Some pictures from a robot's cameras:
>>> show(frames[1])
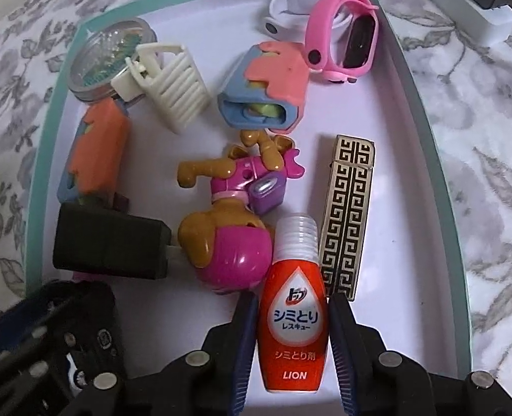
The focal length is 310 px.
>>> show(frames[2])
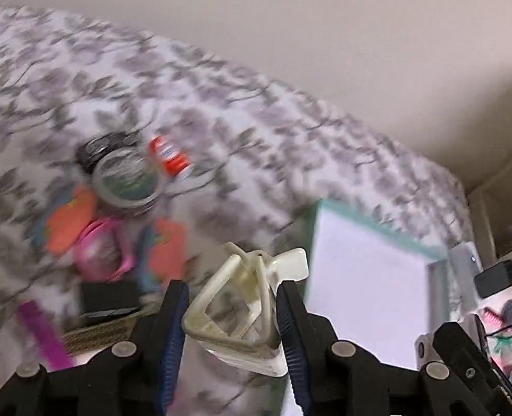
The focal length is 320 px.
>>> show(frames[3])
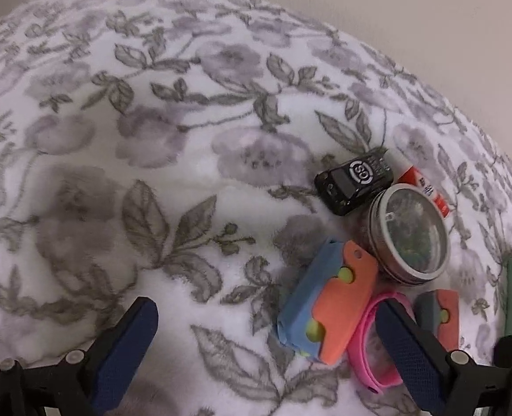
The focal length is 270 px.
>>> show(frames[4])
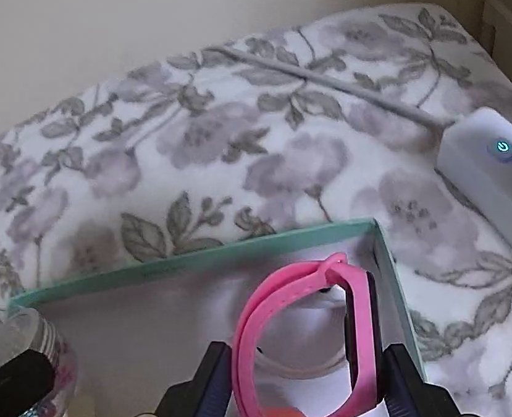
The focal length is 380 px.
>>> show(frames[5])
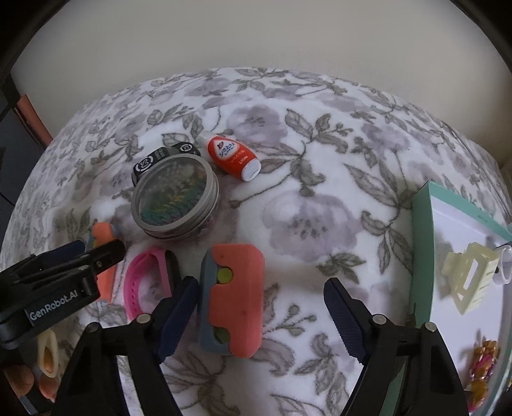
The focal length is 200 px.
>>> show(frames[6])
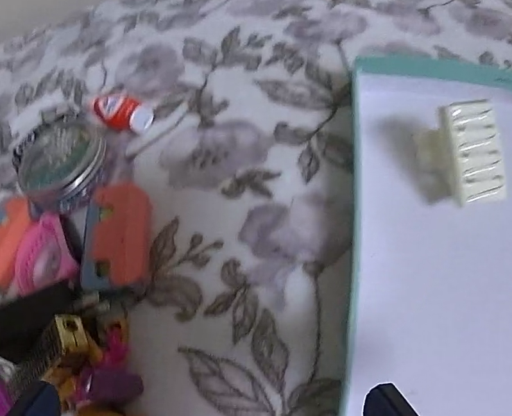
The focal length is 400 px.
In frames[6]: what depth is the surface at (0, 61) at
45.1 cm
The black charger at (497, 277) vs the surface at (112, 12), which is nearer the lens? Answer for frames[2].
The black charger at (497, 277)
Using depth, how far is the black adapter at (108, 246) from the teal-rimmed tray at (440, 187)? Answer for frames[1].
15.3 cm
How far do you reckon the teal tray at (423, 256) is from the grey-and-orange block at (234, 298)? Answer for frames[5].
14.0 cm
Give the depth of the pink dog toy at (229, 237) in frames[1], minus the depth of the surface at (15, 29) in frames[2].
-24.7 cm
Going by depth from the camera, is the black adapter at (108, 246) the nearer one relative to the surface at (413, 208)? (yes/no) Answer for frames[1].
Yes
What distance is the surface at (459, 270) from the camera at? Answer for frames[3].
19.0 cm
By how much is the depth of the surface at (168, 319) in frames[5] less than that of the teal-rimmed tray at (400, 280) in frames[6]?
11.5 cm
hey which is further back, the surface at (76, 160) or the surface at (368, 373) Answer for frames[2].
The surface at (76, 160)
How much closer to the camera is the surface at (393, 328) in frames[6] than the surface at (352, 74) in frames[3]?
9.5 cm
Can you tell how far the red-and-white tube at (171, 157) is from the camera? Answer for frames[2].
32.9 cm
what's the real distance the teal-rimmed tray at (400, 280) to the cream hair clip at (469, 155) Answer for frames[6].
7.1 cm
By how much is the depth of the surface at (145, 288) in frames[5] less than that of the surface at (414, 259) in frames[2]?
28.8 cm
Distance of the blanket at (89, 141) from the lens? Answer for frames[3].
16.3 cm
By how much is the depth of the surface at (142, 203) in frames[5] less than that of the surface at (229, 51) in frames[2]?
36.5 cm
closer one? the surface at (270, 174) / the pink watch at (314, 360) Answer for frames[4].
The pink watch at (314, 360)
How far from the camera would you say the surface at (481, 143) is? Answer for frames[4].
19.0 cm
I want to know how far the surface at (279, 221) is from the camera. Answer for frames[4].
22.5 cm
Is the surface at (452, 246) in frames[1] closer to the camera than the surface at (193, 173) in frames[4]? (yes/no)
Yes
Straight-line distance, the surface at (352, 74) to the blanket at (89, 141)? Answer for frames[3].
27.1 cm
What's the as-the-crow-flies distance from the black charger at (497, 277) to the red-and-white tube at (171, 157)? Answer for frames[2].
48.6 cm
